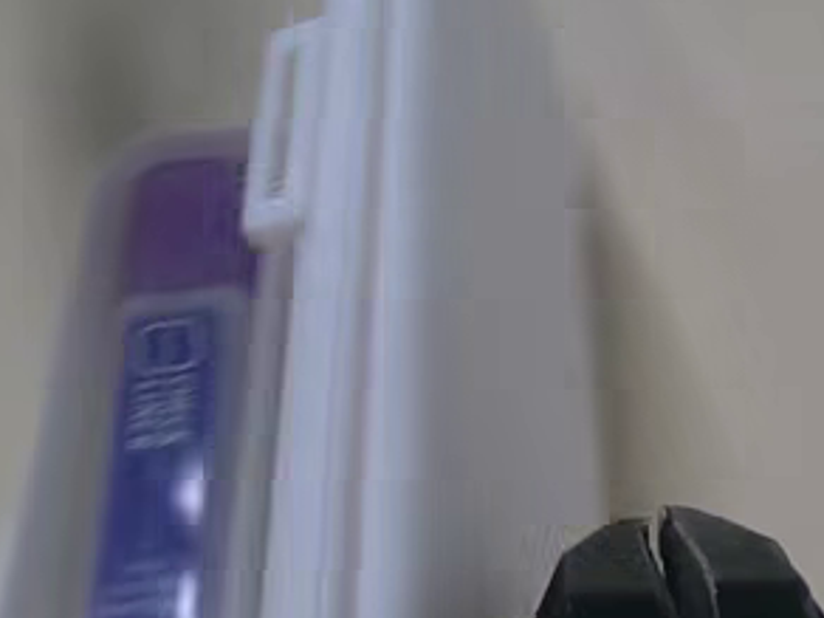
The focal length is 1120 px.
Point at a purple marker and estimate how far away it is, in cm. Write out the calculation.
Location: (142, 610)
Endpoints: (113, 423), (236, 436)
Span in pixels = sqrt((236 - 113)**2 + (436 - 423)**2) = 124 px
Physical span ~ 2.1 cm
Depth = focal length * physical span / span in pixels = 1120 * 2.1 / 124 = 19.0 cm
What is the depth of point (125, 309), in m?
0.21
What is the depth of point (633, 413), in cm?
21.1
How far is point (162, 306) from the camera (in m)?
0.21
